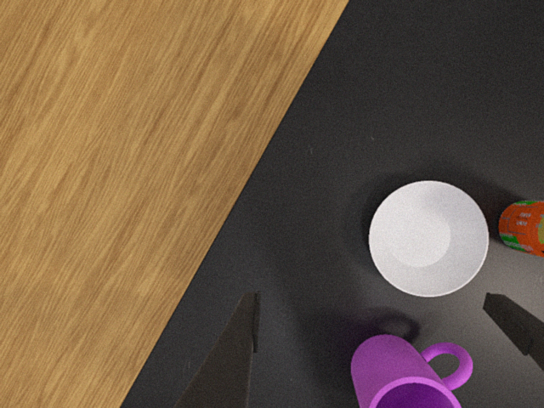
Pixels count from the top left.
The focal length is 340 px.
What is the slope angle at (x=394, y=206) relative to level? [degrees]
47
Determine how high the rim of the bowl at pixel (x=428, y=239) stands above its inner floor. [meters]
0.027
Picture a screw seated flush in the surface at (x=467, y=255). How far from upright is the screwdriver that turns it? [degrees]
49
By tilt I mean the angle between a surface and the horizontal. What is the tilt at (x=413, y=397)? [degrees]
88
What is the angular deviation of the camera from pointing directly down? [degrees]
4
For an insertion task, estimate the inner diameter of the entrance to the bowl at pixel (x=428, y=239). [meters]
0.110
